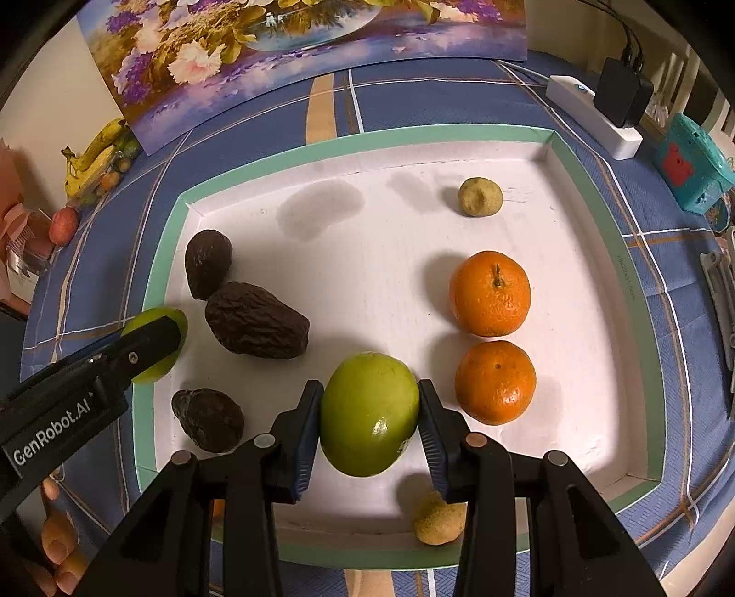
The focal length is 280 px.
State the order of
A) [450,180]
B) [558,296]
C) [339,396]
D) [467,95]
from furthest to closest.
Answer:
[467,95]
[450,180]
[558,296]
[339,396]

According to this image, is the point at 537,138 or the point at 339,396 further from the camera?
the point at 537,138

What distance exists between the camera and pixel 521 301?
105 millimetres

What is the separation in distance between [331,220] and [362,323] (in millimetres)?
71

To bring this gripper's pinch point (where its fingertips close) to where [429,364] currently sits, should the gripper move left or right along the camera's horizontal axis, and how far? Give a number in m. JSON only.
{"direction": "right", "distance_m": 0.029}

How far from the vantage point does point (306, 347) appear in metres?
0.145

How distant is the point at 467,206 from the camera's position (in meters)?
0.144

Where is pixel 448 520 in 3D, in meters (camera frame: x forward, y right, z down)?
(0.088, 0.033, 0.083)

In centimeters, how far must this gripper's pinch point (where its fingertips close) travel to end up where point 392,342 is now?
2.7

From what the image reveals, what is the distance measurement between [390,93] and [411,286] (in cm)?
20.9

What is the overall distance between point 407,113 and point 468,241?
137 mm

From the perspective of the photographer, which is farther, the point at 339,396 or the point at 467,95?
the point at 467,95

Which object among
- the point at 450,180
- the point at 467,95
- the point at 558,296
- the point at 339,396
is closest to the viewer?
the point at 339,396

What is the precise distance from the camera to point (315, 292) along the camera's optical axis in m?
0.155

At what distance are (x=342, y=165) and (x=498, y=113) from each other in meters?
0.154

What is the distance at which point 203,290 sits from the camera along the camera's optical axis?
0.508 feet

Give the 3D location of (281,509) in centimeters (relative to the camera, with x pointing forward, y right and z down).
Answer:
(11.9, -4.5, 10.4)

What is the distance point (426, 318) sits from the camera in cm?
13.9

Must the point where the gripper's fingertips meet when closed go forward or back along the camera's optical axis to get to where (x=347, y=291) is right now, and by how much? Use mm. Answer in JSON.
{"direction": "forward", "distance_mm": 22}

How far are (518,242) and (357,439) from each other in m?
0.136

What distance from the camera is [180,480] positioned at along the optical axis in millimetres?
53

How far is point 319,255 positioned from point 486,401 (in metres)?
0.120

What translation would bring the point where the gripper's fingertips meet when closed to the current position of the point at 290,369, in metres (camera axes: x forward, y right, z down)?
(0.014, -0.041, -0.008)

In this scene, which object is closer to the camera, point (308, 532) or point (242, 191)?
point (308, 532)

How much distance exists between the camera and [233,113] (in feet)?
0.867

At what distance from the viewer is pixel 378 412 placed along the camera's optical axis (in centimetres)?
9.2

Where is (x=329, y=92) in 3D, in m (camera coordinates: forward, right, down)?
(0.228, -0.039, -0.234)
